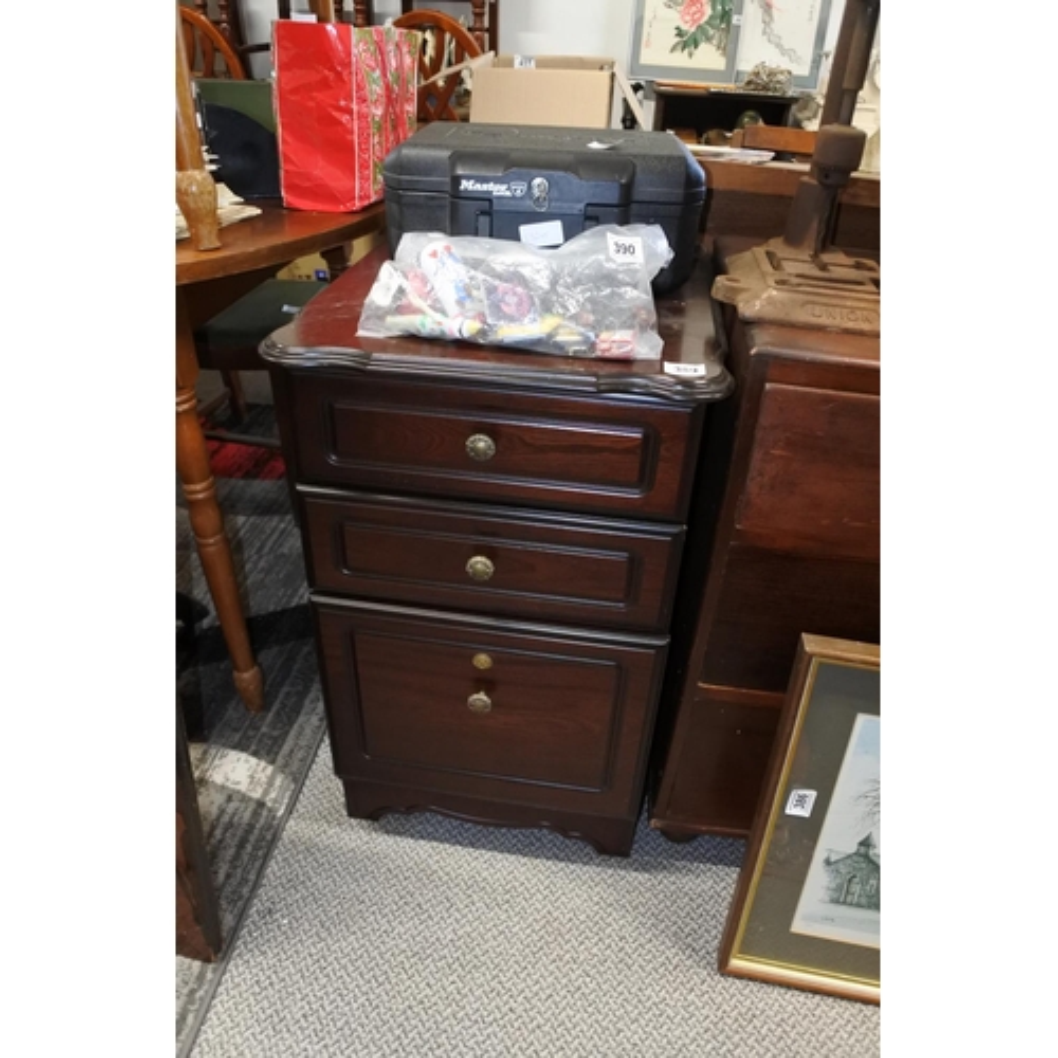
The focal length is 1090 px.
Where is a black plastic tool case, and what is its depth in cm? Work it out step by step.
Position in the image: (544, 185)
Edge pixels: (384, 172), (701, 193)
Apparent size = √((701 - 384)² + (193 - 172)²) = 318 px
Physical size ≈ 39.8 cm
Distance = focal length × physical size / apparent size = 1090 × 39.8 / 318 = 136.4 cm
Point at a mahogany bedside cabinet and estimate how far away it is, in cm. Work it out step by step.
Position in the image: (491, 557)
Edge pixels: (381, 248), (517, 824)
Apparent size = √((517 - 381)² + (824 - 248)²) = 592 px
Physical size ≈ 75.7 cm
Distance = focal length × physical size / apparent size = 1090 × 75.7 / 592 = 139.4 cm
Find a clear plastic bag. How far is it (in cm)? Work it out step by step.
Position in the image: (525, 293)
Edge pixels: (369, 295), (652, 293)
Apparent size = √((652 - 369)² + (295 - 293)²) = 283 px
Physical size ≈ 34.0 cm
Distance = focal length × physical size / apparent size = 1090 × 34.0 / 283 = 131.0 cm
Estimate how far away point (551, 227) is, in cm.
136.9
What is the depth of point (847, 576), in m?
1.34
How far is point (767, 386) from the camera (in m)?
1.21
